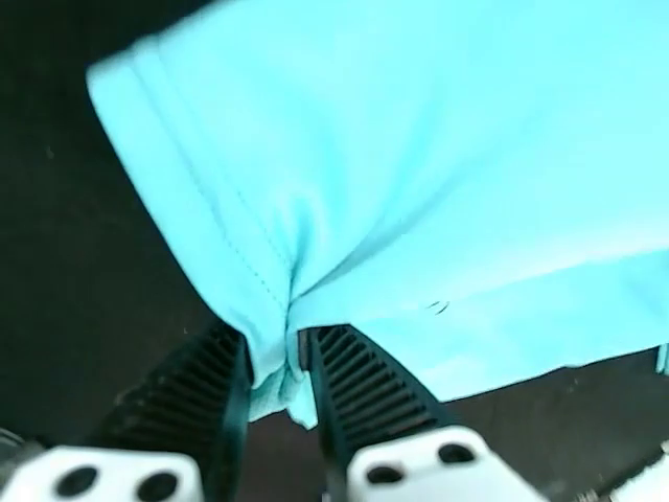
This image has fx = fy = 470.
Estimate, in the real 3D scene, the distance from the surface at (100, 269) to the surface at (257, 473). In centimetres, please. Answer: Approximately 14 centimetres.
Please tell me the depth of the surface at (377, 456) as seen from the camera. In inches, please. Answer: Approximately 3 inches.
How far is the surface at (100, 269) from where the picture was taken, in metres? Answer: Approximately 0.18 metres.
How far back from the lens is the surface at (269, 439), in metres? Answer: Approximately 0.24 metres.
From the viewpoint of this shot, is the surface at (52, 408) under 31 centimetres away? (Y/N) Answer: Y.
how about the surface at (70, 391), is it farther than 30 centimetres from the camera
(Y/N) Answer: N.
